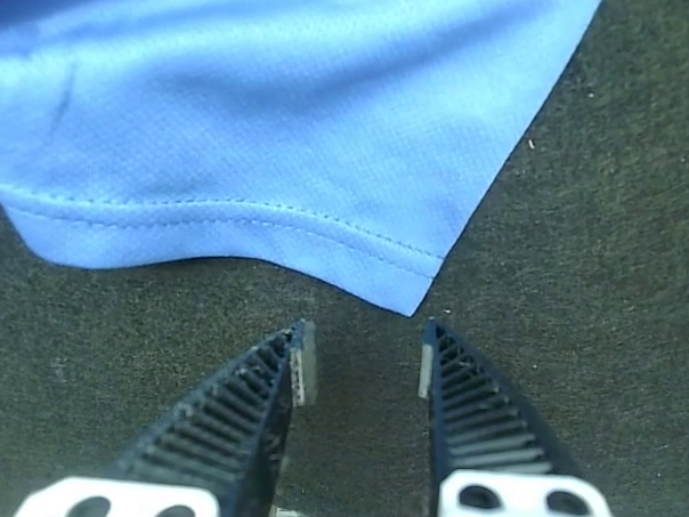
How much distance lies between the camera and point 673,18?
11.6 cm

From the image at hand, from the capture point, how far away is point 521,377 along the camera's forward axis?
0.16 m

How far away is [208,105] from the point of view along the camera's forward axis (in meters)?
0.12

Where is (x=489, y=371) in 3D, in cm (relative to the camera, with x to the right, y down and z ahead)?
(3.0, 2.3, 10.8)

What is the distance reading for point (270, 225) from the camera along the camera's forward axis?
0.14 meters

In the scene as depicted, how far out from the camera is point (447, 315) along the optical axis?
15.5 cm

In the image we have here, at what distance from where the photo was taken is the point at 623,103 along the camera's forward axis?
12.5cm

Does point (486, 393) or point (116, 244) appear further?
point (116, 244)

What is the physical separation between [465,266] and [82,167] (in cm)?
10.5

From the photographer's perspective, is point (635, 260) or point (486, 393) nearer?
point (486, 393)

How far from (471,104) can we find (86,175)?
0.323 ft

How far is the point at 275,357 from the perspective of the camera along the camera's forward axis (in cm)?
11.6

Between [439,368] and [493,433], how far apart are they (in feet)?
0.07

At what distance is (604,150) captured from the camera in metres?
0.13

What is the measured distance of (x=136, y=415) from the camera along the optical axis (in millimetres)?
178

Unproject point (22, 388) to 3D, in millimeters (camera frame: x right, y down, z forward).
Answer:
(-110, 44, 175)

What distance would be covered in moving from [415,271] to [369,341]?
0.094ft

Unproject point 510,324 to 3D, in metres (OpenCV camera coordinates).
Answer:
(0.049, 0.020, 0.155)

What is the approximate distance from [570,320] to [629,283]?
1.8 cm

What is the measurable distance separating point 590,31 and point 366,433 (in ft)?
0.44

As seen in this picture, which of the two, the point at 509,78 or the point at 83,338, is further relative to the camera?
the point at 83,338
